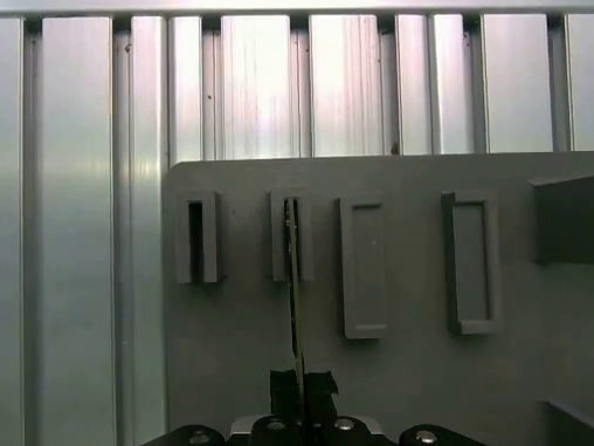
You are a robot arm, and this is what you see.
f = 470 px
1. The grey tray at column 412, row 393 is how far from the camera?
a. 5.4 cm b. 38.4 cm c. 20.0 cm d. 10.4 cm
c. 20.0 cm
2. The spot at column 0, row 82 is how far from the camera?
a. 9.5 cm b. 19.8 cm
b. 19.8 cm
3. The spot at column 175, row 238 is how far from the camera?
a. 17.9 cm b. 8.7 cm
a. 17.9 cm
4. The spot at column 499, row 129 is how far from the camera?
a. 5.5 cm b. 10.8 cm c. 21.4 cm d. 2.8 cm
c. 21.4 cm
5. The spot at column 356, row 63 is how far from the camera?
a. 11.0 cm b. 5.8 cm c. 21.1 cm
c. 21.1 cm
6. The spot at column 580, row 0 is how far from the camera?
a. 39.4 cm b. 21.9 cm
b. 21.9 cm
